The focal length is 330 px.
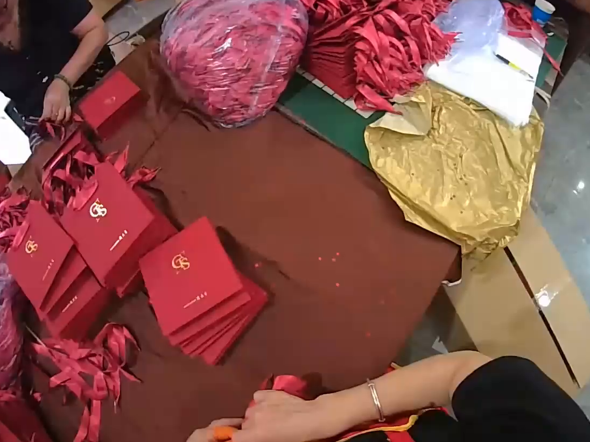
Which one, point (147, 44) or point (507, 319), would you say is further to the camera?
point (147, 44)

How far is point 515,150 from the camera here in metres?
0.545

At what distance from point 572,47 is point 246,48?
1103 millimetres

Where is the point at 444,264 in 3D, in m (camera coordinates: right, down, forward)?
(0.236, 0.072, 0.489)

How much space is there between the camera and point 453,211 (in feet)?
1.683

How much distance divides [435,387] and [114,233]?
0.501 metres

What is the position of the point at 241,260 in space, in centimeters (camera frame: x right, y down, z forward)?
(-8.5, 6.1, 51.7)

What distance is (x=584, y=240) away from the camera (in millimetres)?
976

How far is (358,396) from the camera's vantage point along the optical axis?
0.333 m

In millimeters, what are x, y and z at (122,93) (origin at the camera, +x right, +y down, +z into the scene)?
(-424, -288, 672)

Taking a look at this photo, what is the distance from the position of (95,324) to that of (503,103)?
3.095 ft

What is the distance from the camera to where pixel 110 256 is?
18.52 inches

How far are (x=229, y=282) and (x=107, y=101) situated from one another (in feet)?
1.839

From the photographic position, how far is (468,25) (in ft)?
2.142

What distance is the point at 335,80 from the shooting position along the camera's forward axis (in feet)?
2.047

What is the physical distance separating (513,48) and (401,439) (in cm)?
90.6

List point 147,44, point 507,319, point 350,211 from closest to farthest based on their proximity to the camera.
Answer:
point 350,211 < point 507,319 < point 147,44

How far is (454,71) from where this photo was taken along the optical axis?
625mm

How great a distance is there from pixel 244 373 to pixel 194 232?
227mm

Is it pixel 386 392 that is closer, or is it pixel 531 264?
pixel 386 392

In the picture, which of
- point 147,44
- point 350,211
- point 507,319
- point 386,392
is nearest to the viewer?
point 386,392

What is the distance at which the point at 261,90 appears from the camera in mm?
598

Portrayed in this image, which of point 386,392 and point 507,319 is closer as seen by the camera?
point 386,392
